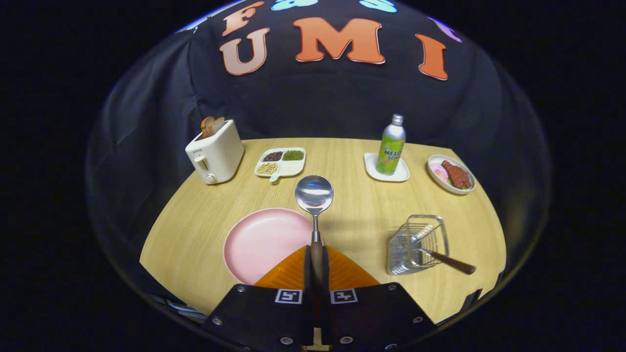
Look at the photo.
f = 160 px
Is the pink plate at (259, 242) in excess of 40 cm from the lens?
no
I want to know how far the green bottle at (391, 145) is from the camera. Answer in centimeters. Digits only.
36.4
If you measured from the camera, how much farther would the round wooden table at (352, 205) be than the spot at (289, 237) (centimeters)? Digits only.
6.8
Measure how far the white toaster at (215, 151) and the spot at (314, 177) are from each other. Answer in centimeters. Digits only.
36.5
If you measured straight from the green bottle at (391, 145) to the pink plate at (259, 242) with a ruler, what would you get (centimeters)? Digits only.
40.0
Let me know the depth of the spoon at (314, 195). Answer in centimeters. Digits only.
16.7
Camera-to-white toaster at (215, 151) range (centimeters)? Digits only.
38.4
Work out whether the spot at (410, 275) or the spot at (349, 89) is the more distant one.
spot at (349, 89)
